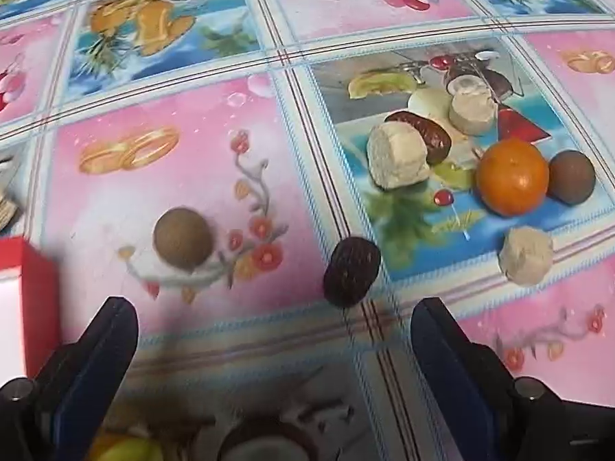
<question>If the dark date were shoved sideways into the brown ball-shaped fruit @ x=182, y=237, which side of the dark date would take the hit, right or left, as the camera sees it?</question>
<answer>Left.</answer>
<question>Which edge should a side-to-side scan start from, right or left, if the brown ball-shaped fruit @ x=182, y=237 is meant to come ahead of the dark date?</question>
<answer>Left.</answer>
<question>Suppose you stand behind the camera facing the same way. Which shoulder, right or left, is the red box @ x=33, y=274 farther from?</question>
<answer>Right.</answer>
